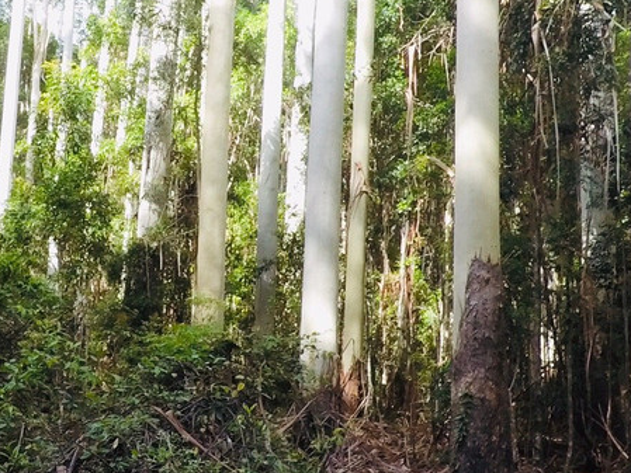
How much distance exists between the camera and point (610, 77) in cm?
1043

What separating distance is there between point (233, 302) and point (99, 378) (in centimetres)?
735

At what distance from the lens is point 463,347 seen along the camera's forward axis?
25.9 feet

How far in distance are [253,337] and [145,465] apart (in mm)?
5762

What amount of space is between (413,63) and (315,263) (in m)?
3.41

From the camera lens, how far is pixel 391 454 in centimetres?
987

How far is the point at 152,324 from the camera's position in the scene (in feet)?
34.3

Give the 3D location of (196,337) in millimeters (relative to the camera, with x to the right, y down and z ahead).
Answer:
(-1070, 902, 7864)

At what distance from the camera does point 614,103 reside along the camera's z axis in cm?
1030

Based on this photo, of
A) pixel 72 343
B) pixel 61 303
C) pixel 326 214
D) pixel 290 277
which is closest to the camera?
pixel 72 343

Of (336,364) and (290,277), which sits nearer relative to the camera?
(336,364)

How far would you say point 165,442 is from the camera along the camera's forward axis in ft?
13.4

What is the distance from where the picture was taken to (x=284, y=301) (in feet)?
44.8

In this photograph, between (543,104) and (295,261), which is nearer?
(543,104)

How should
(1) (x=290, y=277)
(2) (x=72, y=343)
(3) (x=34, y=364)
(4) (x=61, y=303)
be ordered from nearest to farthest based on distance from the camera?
(3) (x=34, y=364), (2) (x=72, y=343), (4) (x=61, y=303), (1) (x=290, y=277)

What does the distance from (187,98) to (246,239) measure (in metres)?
3.27

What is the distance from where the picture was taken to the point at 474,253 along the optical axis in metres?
7.87

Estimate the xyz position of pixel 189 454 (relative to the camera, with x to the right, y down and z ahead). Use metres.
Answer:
(-0.60, 1.02, 4.15)

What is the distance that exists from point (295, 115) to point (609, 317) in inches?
297

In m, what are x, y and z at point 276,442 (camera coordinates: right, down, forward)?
(-0.23, 1.13, 4.95)

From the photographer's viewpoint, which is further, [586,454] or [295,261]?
[295,261]

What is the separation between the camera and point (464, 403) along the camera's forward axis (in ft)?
26.1

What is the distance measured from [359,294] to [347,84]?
3.42 metres
